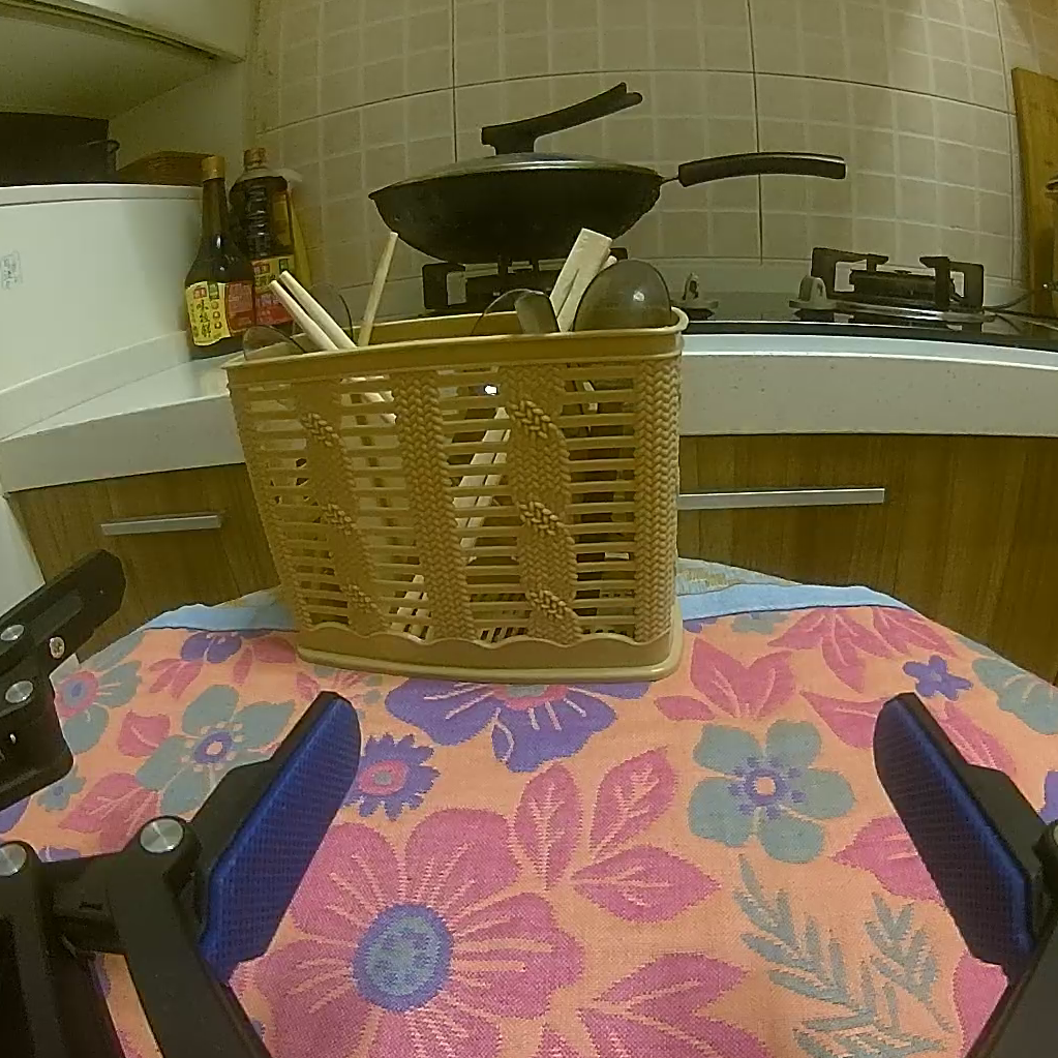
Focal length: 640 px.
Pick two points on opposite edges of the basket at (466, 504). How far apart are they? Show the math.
Physical size: about 16.2 cm
Edges: (456, 316), (464, 677)
Size in pixels = sqrt((464 - 456)^2 + (677 - 316)^2) = 361 px
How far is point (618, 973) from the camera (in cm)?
14.6
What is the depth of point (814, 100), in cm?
77.0
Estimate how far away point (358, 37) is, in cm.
71.4
